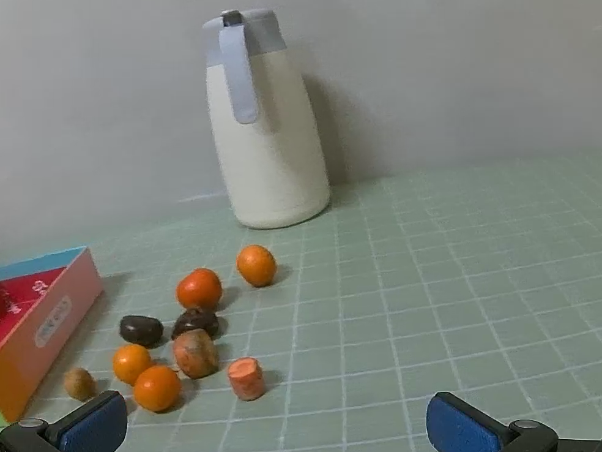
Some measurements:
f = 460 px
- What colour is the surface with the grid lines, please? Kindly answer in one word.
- Green
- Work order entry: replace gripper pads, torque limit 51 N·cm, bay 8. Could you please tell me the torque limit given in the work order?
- 51 N·cm
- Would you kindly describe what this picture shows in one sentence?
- A tall pale jug stands near a wall on a surface with a grid pattern, with several small rounded items and part of a colourful box to the left, and parts of a gripper at the bottom edge.
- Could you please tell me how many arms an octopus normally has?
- An octopus normally has eight arms.
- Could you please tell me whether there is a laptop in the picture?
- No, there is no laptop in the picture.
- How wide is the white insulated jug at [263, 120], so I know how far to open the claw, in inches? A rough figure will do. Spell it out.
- Five inches.
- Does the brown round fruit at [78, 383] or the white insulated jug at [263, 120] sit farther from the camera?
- The white insulated jug.
